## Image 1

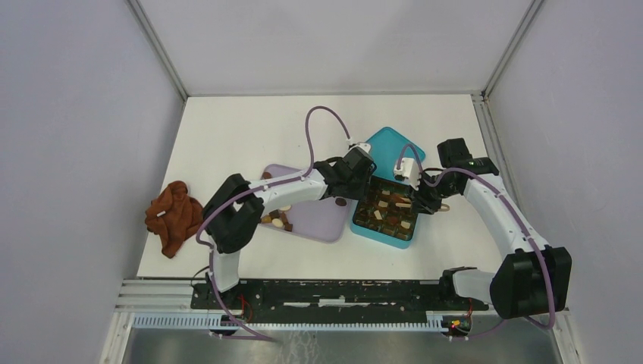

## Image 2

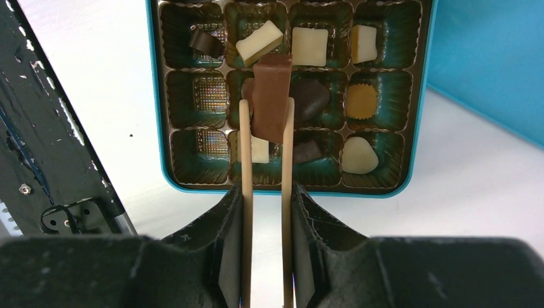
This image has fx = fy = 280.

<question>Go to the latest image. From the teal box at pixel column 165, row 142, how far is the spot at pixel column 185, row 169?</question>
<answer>around 1.1 inches</answer>
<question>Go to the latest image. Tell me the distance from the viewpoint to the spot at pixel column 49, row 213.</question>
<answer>around 11.0 inches</answer>
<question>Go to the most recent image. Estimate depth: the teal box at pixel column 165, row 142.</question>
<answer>around 7.9 inches</answer>
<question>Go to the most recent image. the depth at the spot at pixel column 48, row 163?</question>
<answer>around 10.6 inches</answer>
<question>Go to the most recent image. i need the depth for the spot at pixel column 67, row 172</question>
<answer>around 10.7 inches</answer>
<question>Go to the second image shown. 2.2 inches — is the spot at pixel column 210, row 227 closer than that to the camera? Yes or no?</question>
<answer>no</answer>
